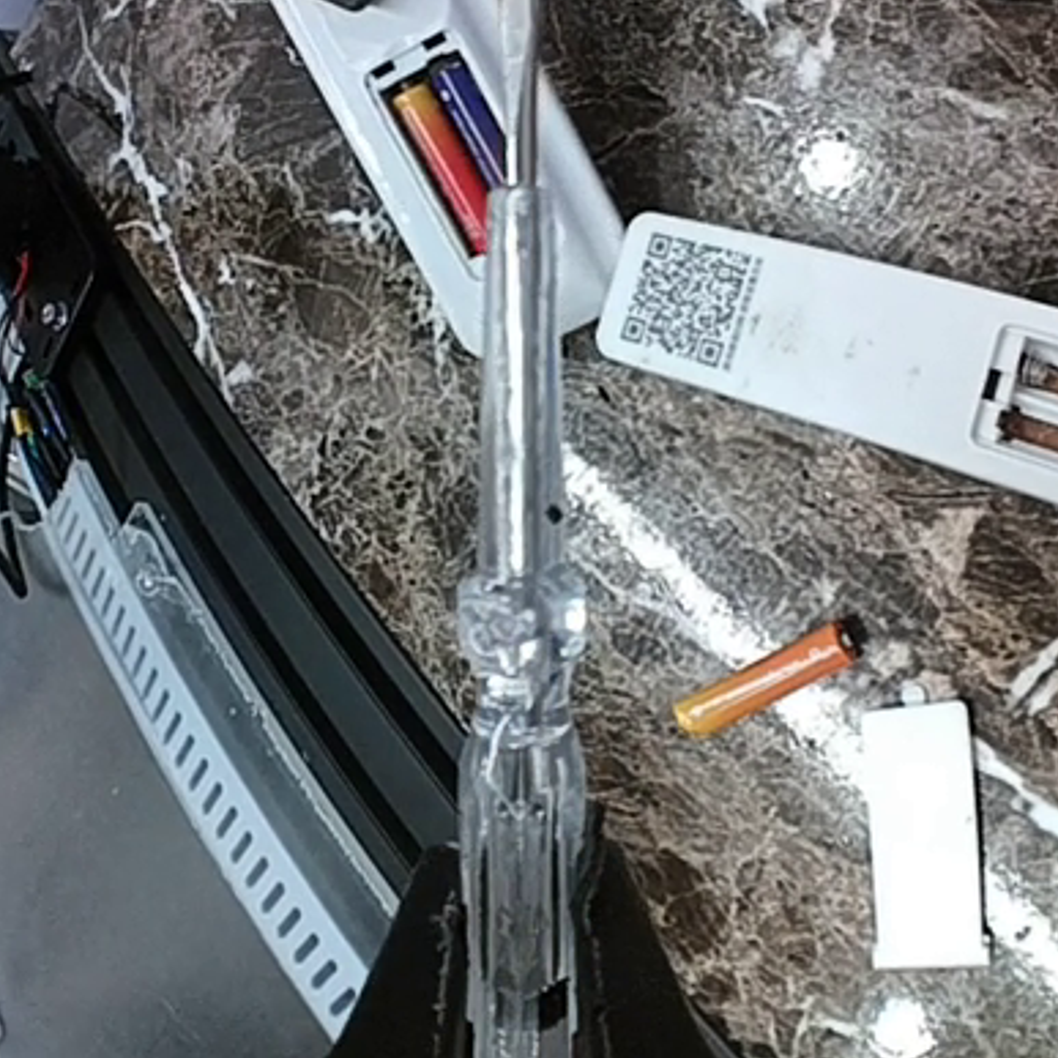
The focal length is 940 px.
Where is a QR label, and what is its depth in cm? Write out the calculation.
Position in the image: (695, 282)
Opposite edges: (674, 354), (707, 244)
Size in pixels = √((707 - 674)² + (354 - 244)²) = 115 px
True size ≈ 2.5 cm
Depth = focal length · true size / size in pixels = 940 · 2.5 / 115 = 20.4 cm
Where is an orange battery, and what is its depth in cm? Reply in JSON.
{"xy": [824, 652], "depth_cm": 18.5}
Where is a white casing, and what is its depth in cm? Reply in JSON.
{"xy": [873, 351], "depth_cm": 17.6}
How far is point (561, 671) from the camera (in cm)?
8.4
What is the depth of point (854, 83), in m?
0.204
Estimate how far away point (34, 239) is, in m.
0.418
